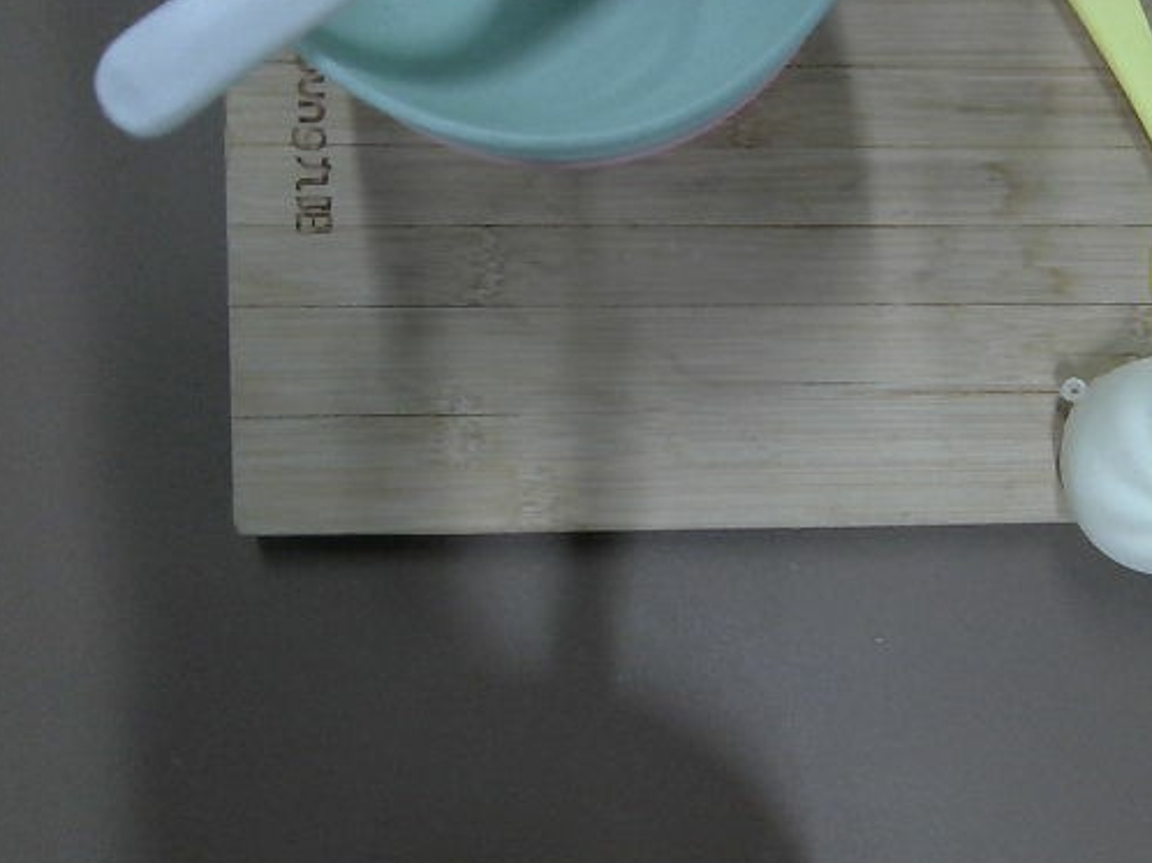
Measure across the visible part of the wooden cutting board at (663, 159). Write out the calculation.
Actual span: about 26.0 cm
Opposite edges: (226, 169), (1149, 150)
Span in pixels = sqrt((1149 - 226)^2 + (169 - 150)^2) = 923 px
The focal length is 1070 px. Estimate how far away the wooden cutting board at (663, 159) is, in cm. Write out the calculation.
Distance = focal length * actual span / span in pixels = 1070 * 26.0 / 923 = 30.1 cm
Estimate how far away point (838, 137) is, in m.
0.30
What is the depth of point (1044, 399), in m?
0.31
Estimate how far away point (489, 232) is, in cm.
29.9
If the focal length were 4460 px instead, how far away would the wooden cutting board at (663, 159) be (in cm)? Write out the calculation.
Distance = focal length * actual span / span in pixels = 4460 * 26.0 / 923 = 125.6 cm
